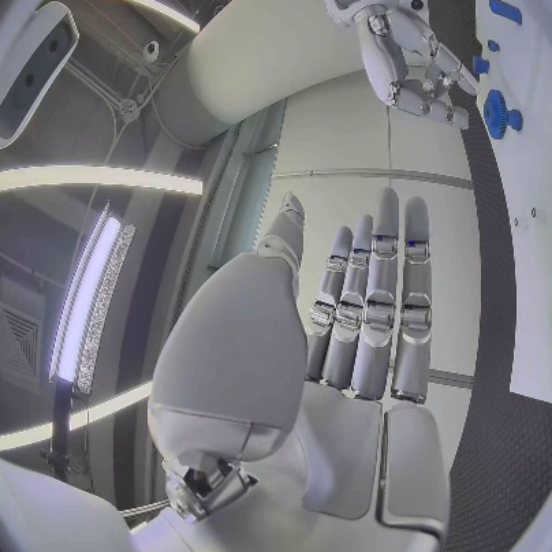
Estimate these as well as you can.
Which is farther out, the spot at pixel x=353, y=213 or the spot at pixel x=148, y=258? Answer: The spot at pixel x=148, y=258
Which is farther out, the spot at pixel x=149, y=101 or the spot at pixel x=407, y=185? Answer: The spot at pixel x=149, y=101
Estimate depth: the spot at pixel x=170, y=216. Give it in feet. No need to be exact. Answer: 6 ft
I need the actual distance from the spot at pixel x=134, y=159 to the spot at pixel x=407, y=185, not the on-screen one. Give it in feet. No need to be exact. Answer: 9 ft
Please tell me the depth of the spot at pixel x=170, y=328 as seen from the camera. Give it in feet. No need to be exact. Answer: 6 ft
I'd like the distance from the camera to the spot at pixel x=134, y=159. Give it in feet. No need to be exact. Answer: 5 ft
